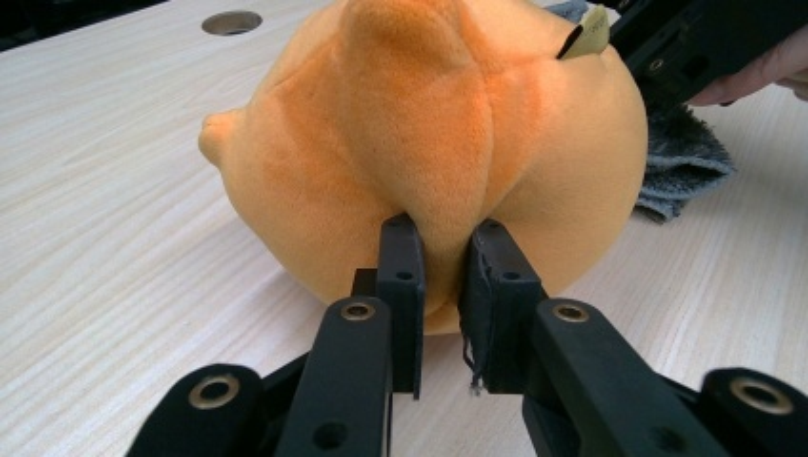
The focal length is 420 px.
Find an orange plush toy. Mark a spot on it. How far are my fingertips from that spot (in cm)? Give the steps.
Where the fingertips would meet: at (439, 256), depth: about 11.4 cm
Orange plush toy: at (429, 143), depth: about 10.4 cm
Ahead = object depth - fingertip depth = 10.4 - 11.4 = -1.0 cm
Right of the fingertips: about -0.3 cm
Down from the fingertips: about -2.9 cm
Distance = sqrt(ahead^2 + right^2 + down^2) = sqrt((-1.0)^2 + (-0.3)^2 + (-2.9)^2) = 3.1 cm
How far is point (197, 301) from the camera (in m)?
0.17
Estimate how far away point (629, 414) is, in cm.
4.9
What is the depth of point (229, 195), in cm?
13.5
